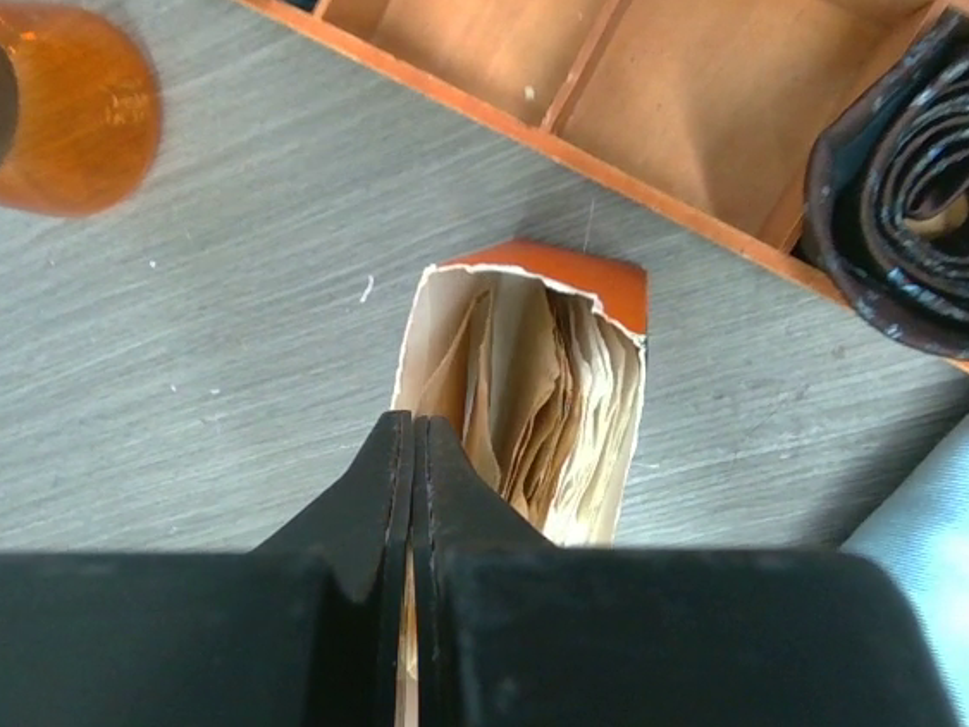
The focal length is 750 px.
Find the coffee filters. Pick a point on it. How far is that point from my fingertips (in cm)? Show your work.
Where the fingertips would meet: at (411, 430), depth ≈ 14.9 cm
Coffee filters: at (558, 400), depth ≈ 19.0 cm
Forward = object depth - fingertip depth = 19.0 - 14.9 = 4.1 cm
Right of the fingertips ≈ 3.7 cm
Down from the fingertips ≈ -0.3 cm
Total distance = sqrt(forward^2 + right^2 + down^2) = sqrt(4.1^2 + 3.7^2 + (-0.3)^2) = 5.5 cm
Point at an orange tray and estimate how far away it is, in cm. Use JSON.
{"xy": [601, 173], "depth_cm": 23.9}
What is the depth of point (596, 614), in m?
0.03
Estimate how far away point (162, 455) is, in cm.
35.4
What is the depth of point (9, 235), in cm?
35.1
